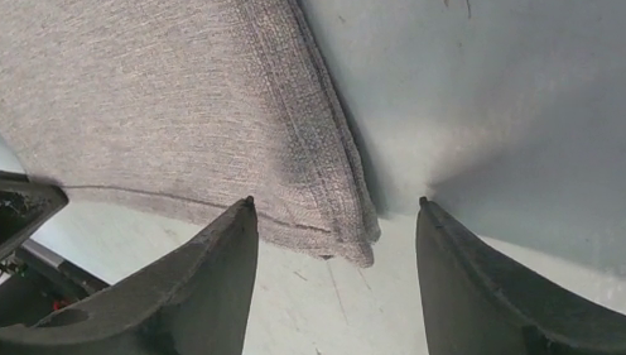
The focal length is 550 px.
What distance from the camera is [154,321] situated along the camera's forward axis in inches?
2.87

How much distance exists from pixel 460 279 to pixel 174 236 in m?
0.215

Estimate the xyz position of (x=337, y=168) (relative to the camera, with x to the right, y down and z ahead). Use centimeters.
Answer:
(0.7, -0.3, 15.2)

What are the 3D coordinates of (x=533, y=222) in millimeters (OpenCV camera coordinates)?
(53, 11, 129)

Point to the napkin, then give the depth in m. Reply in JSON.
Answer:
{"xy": [94, 34], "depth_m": 0.197}

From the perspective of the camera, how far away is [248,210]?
0.133m

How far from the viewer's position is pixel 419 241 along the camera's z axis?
0.138 m

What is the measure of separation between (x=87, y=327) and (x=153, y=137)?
15.4 centimetres

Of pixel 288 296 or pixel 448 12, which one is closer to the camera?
pixel 448 12

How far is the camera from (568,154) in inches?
4.37

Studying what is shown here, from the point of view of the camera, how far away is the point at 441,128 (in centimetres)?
12.8

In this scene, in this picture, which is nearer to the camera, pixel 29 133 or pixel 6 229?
pixel 29 133

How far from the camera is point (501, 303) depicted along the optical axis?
7.9cm

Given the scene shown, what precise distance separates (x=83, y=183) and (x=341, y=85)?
0.675 feet

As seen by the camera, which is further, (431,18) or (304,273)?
(304,273)

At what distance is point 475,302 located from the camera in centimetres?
8.5

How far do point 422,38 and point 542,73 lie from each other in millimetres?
27

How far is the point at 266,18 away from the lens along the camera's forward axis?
0.135 metres
